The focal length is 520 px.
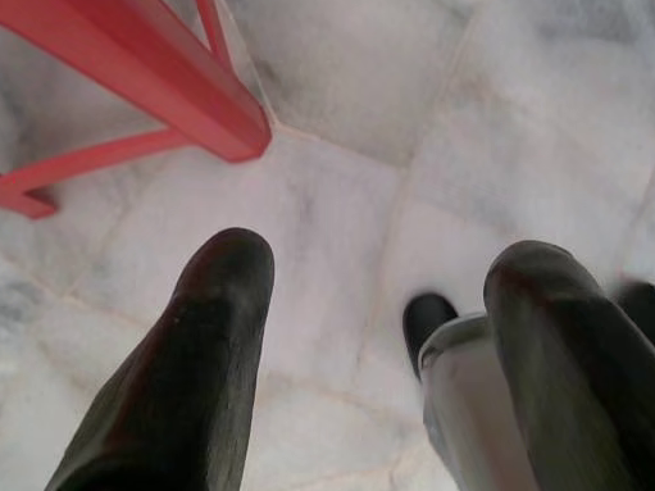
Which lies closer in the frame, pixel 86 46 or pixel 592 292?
pixel 592 292

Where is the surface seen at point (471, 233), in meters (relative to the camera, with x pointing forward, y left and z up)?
(0.623, -0.172, 0.014)

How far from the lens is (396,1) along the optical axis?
0.638 metres

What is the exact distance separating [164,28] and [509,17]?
0.437 m

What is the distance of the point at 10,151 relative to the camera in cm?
66.7

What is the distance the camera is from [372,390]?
627 mm

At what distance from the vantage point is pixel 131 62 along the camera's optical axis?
0.367m

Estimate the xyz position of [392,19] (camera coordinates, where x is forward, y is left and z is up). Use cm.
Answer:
(63.8, -8.0, 27.8)

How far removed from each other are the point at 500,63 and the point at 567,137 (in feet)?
0.396

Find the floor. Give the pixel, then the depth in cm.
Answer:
[546,90], 62.2 cm

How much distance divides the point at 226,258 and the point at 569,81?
646mm

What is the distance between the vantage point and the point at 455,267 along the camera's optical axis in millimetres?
623

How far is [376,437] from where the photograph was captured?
625 mm

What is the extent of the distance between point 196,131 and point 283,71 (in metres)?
0.184

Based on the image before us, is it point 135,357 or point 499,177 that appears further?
point 499,177

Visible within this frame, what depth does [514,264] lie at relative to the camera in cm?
9.1

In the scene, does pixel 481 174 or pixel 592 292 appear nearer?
pixel 592 292

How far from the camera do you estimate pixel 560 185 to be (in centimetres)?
61.7
